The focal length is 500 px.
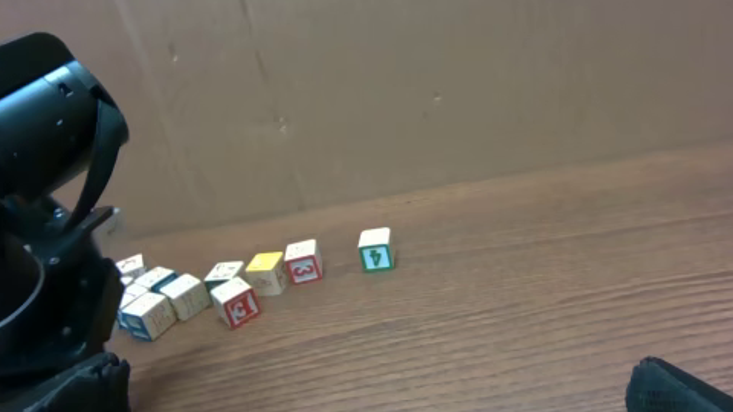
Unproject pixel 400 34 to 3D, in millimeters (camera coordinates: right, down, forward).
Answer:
(39, -193, 553)

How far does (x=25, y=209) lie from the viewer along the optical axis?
0.836 ft

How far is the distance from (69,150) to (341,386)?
23.1 centimetres

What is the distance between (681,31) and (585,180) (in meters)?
0.197

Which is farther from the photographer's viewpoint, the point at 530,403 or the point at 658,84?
the point at 658,84

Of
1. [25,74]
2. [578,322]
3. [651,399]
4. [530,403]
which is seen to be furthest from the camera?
[578,322]

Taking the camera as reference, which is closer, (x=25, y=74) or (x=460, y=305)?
(x=25, y=74)

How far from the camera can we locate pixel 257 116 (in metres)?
0.607

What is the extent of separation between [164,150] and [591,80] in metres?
0.529

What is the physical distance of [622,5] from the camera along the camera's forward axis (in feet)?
1.720

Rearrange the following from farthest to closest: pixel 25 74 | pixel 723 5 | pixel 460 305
pixel 723 5
pixel 460 305
pixel 25 74

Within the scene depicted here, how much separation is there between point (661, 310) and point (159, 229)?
0.605m

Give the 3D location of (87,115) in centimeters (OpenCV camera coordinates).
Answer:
(-13.4, -4.4, 24.4)

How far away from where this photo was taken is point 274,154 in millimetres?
627

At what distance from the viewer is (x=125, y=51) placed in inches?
22.95

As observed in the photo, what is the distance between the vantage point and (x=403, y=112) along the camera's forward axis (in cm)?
59.2

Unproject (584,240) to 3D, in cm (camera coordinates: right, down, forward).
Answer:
(20.3, 3.2, 45.1)

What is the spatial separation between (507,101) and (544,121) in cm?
5.3

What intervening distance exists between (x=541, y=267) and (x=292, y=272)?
23.4 cm

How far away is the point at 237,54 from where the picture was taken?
1.885 ft

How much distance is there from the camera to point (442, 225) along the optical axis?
0.540m

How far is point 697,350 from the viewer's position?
31.2 cm

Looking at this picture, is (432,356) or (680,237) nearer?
(432,356)
